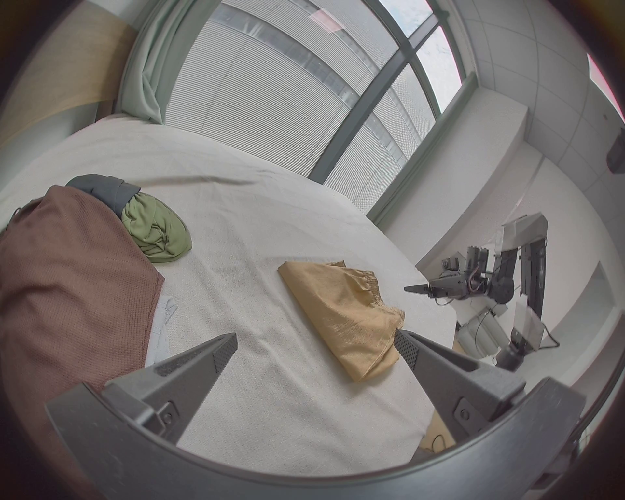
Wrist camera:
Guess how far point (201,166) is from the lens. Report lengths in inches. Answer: about 18.4 inches
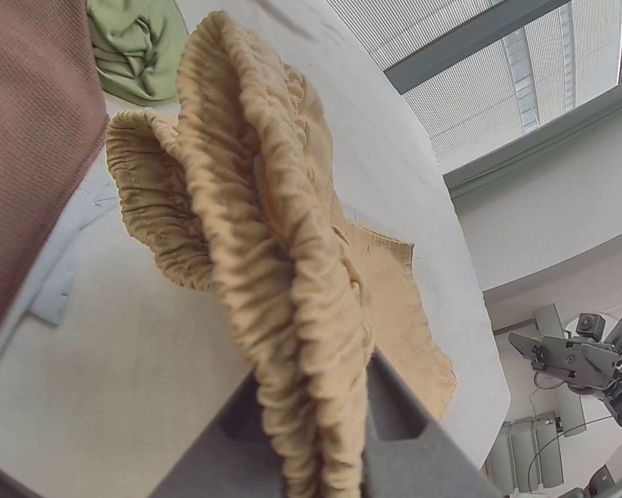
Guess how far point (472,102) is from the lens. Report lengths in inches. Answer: about 55.8 inches
